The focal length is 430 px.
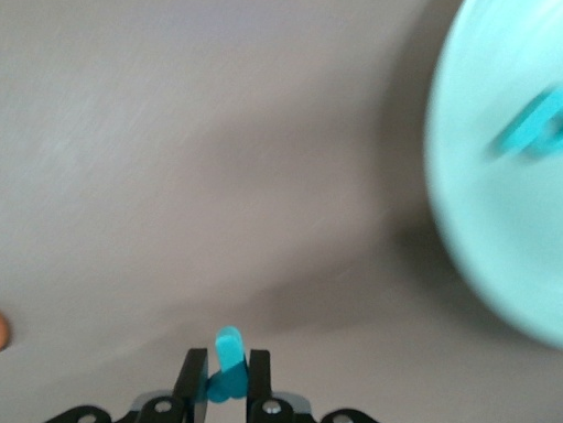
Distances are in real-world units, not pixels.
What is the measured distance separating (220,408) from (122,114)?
14.9 centimetres

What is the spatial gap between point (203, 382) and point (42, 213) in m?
0.11

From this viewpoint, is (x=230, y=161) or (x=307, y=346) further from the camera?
(x=307, y=346)

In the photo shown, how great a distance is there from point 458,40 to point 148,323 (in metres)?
0.18

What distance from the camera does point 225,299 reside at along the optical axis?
199 millimetres

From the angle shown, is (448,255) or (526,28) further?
(448,255)

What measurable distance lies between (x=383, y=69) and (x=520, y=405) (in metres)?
0.18

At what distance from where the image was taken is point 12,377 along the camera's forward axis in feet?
0.66

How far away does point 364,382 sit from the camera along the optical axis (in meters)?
0.21

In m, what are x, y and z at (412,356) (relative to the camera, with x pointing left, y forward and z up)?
(-0.064, 0.210, -0.071)

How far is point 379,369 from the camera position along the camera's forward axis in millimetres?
211

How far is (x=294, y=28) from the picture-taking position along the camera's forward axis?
0.18 m

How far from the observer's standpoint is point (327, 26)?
0.582 ft

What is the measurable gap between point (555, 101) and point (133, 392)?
0.758 ft

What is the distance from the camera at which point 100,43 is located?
0.569ft

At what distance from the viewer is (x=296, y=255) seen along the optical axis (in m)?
0.20

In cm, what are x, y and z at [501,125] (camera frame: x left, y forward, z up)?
(-9.2, 18.3, 3.6)

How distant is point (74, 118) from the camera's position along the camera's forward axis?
179 millimetres

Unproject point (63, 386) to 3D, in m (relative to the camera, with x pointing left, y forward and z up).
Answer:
(0.109, 0.204, -0.087)

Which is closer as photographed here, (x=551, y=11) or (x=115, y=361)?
(x=551, y=11)
